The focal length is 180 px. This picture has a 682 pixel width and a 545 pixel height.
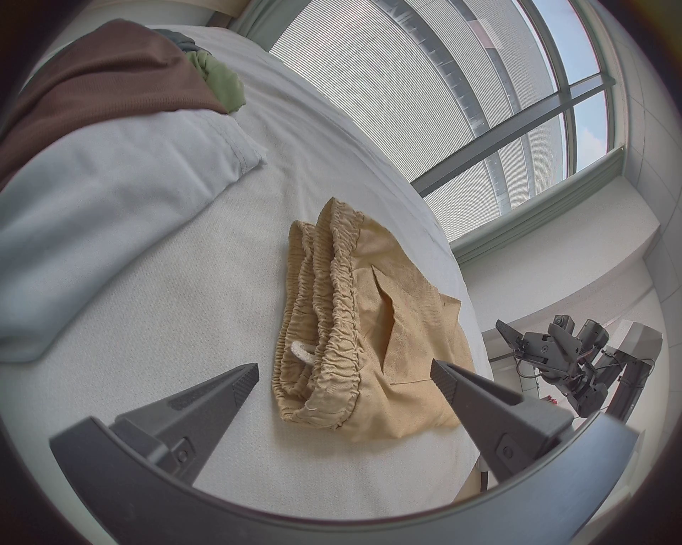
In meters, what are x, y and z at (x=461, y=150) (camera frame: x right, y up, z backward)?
(0.891, 0.914, -1.058)

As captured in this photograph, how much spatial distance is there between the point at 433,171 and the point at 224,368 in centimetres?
158.6

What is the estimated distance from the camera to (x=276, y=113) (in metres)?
0.244

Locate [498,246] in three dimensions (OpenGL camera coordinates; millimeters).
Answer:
(1631, 285, -1533)

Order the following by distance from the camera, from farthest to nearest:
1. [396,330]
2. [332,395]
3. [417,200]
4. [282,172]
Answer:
[417,200] → [282,172] → [396,330] → [332,395]

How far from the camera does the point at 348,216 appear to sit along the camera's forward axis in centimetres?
14.6

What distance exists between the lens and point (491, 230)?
4.612ft

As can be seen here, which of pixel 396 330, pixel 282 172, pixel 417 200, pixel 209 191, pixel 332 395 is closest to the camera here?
pixel 332 395

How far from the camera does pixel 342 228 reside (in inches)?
5.47

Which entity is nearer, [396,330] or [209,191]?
[209,191]

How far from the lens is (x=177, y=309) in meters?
0.081

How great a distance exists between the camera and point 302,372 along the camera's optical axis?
0.319ft

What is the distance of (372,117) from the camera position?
3.010ft

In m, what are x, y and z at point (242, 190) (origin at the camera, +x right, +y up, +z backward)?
(-0.089, 0.075, -0.145)

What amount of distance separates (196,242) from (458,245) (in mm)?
1947

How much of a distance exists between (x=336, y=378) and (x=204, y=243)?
0.117 m

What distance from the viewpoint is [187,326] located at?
0.081 metres

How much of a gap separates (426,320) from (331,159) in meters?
0.333

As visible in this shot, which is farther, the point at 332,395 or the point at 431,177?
the point at 431,177

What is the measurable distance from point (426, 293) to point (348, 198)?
0.209 m

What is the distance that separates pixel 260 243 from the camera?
0.140 metres

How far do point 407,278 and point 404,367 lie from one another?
0.445ft
